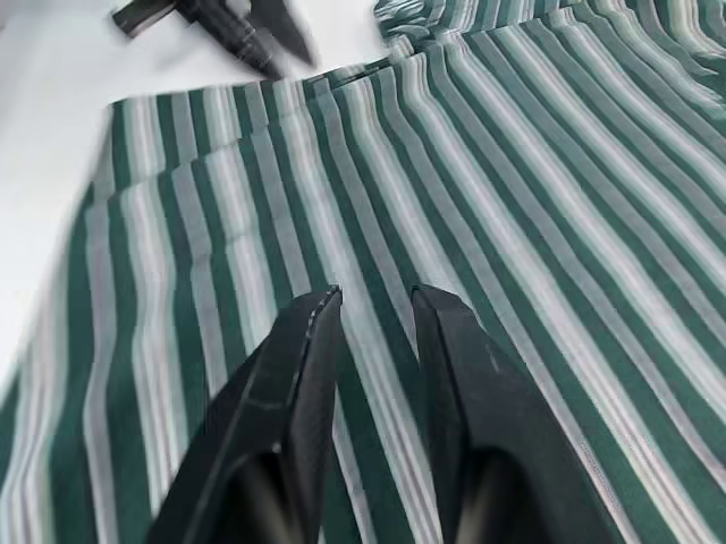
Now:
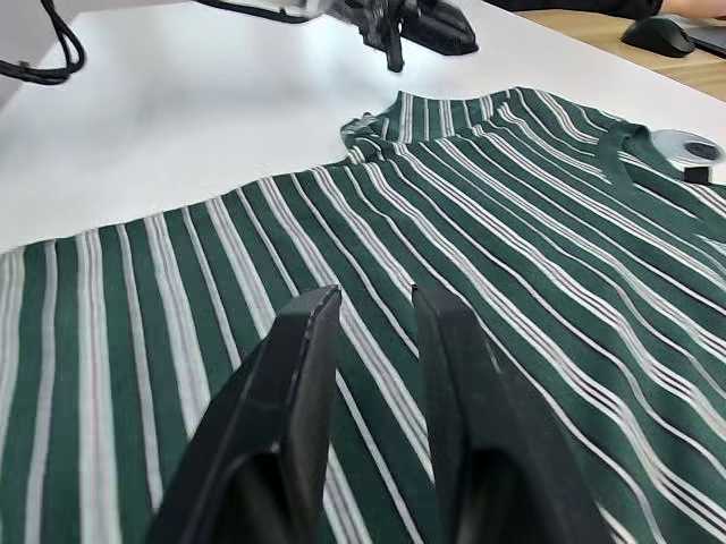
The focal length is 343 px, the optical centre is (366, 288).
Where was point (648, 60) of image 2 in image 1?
out of view
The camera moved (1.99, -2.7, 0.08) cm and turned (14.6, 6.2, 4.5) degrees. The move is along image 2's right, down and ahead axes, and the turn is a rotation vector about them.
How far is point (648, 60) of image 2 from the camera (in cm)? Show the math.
Match in image 1: out of view, so can't triangulate
Estimated depth: about 44.8 cm
